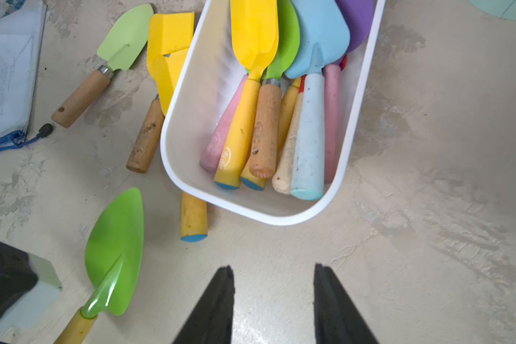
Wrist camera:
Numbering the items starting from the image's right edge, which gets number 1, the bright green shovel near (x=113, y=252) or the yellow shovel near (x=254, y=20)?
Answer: the yellow shovel
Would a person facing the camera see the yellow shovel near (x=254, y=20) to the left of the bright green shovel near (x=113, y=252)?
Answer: yes
